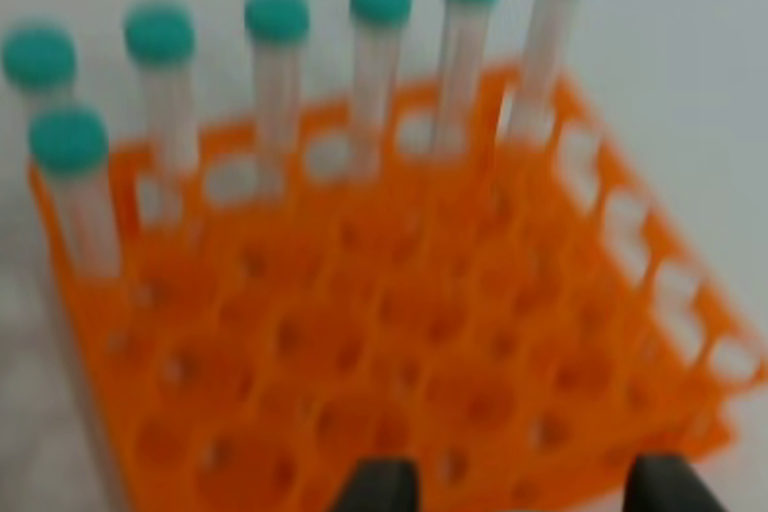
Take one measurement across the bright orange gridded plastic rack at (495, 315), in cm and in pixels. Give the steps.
Actual span ≈ 20.6 cm
Edge pixels: (99, 420), (662, 215)
Apparent span = √((662 − 99)² + (420 − 215)²) = 599 px
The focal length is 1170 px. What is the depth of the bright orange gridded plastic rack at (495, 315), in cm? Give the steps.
Depth = focal length × actual span ÷ apparent span = 1170 × 20.6 ÷ 599 = 40.2 cm
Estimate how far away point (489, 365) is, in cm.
38.1
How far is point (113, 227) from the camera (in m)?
0.364
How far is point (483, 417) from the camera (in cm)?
37.2
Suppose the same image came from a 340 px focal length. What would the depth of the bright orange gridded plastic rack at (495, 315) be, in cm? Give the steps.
Depth = focal length × actual span ÷ apparent span = 340 × 20.6 ÷ 599 = 11.7 cm
